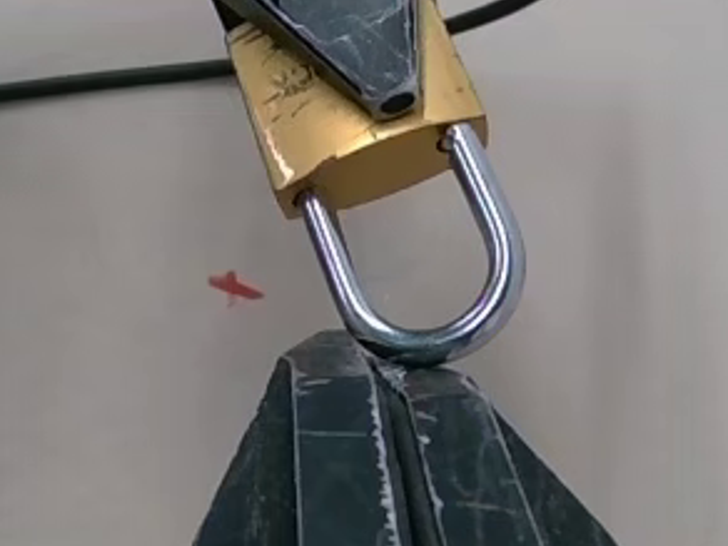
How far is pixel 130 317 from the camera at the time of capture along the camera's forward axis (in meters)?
0.248

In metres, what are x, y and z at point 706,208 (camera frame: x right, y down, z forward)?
(0.095, -0.018, 0.282)

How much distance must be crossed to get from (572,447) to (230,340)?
86 millimetres

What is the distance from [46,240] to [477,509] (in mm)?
217

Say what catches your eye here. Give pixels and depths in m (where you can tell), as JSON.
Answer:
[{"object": "silvery shackle", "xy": [435, 268]}, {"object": "brass padlock", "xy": [357, 130], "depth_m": 0.111}]

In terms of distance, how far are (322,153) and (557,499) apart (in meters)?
0.052

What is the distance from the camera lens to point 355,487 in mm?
69

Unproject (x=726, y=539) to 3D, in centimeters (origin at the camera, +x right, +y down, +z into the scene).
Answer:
(7.9, 5.8, 21.7)

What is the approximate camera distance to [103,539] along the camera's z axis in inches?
8.22

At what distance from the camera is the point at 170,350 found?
0.242 m

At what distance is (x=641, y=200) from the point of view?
0.283m

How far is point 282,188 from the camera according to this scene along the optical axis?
0.113 meters

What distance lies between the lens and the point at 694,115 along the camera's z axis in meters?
0.306

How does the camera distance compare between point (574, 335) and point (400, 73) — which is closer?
point (400, 73)

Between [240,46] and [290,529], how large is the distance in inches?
2.80

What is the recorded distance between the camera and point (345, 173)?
0.113 meters
